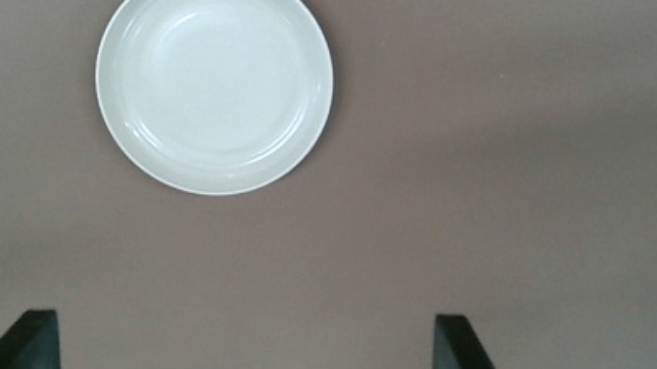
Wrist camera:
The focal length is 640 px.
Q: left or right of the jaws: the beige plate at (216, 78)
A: Left
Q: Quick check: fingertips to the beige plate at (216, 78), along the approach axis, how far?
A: 39.7 centimeters
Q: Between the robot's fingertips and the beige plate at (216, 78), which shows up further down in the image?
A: The robot's fingertips
